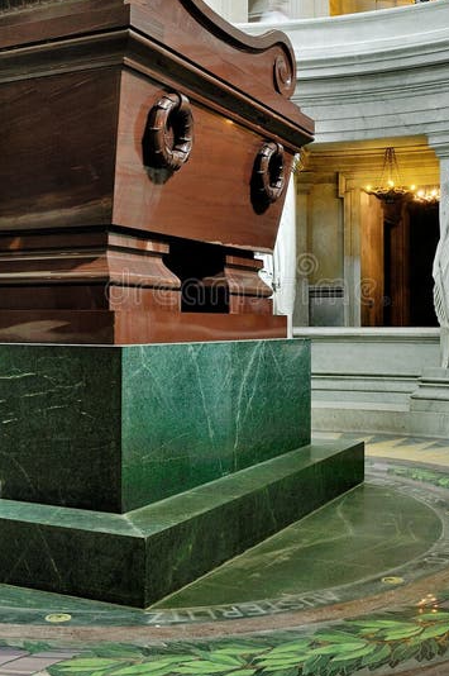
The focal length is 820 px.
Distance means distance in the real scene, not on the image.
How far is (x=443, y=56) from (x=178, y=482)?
704 cm

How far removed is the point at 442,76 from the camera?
859 cm

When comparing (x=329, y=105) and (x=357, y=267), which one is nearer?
(x=329, y=105)

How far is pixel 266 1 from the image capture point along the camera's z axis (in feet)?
53.6

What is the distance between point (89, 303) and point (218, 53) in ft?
4.00

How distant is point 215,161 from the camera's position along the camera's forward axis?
137 inches

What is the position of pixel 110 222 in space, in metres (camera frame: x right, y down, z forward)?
(-0.39, -0.40, 2.81)

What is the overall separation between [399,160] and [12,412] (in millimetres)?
9770

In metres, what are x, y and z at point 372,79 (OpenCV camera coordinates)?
(1.69, -2.95, 9.08)

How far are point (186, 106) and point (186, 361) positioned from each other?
940mm

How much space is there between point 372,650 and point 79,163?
5.86 feet

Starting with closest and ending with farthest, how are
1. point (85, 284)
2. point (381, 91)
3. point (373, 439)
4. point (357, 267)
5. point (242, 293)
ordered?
point (85, 284) → point (242, 293) → point (373, 439) → point (381, 91) → point (357, 267)

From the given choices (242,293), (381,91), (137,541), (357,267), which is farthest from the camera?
(357,267)

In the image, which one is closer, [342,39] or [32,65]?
[32,65]

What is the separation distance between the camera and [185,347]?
2968 mm

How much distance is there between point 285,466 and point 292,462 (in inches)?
3.8

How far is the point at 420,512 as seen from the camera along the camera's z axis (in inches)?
150

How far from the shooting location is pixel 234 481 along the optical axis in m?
3.20

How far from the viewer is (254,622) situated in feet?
7.76

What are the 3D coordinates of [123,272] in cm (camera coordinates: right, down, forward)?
(-35, -23, 285)

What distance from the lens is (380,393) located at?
29.1 ft

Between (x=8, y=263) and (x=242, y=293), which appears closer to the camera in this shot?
(x=8, y=263)

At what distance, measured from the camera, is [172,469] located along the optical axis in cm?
290
